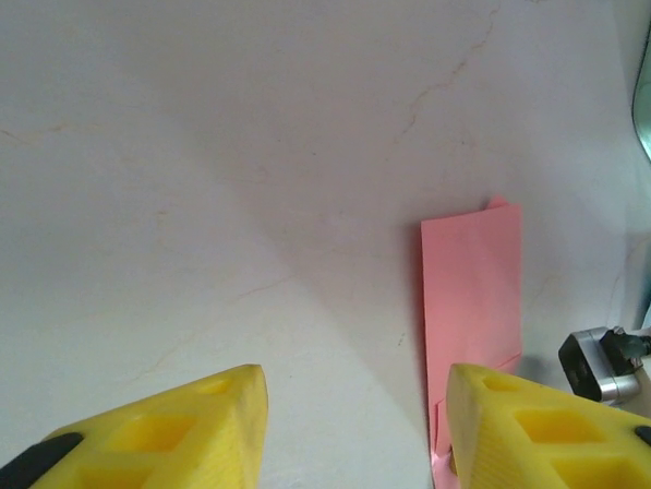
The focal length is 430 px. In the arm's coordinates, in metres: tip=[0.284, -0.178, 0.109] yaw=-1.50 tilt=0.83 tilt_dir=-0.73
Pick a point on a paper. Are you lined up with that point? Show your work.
Paper: at (471, 251)
Going straight down, the gripper lands at: (208, 335)
Offset right in the picture ≈ 0.161 m
Offset up in the picture ≈ 0.035 m
Picture right, in the arm's axes = (cos(yaw), sin(yaw)) = (cos(-1.50), sin(-1.50)) = (0.071, -0.997)
Picture up, in the arm's axes = (-sin(yaw), cos(yaw)) = (0.997, 0.071)
Move = offset right * picture right + offset up * picture up = 0.161 * (0.071, -0.997) + 0.035 * (0.997, 0.071) = (0.046, -0.158) m
Target = tip + move = (0.284, -0.178) + (0.046, -0.158) = (0.330, -0.336) m
Length of the move = sqrt(0.046^2 + (-0.158)^2) = 0.165 m
Lined up (within 0.02 m)? 0.165 >= 0.02, so no
